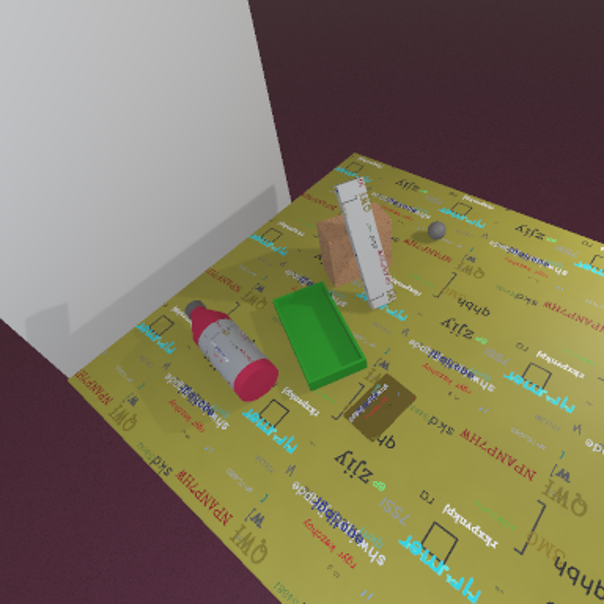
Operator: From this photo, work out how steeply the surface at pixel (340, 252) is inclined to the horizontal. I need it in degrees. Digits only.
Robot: 90
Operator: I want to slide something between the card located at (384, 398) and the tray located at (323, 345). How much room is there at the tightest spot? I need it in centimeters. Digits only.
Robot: 2.6
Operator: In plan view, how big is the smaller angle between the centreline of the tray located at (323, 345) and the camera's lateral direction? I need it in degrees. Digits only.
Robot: 70
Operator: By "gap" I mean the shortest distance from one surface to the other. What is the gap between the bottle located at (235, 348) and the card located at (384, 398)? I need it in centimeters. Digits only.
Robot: 10.3
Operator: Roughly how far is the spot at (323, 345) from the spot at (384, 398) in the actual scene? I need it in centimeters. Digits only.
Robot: 12.1
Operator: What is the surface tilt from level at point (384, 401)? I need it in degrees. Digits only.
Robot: 0
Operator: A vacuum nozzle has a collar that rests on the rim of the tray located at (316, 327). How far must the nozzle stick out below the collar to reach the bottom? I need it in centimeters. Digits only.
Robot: 1.8
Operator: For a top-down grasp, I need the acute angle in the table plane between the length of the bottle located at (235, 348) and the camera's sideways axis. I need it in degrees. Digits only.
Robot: 52
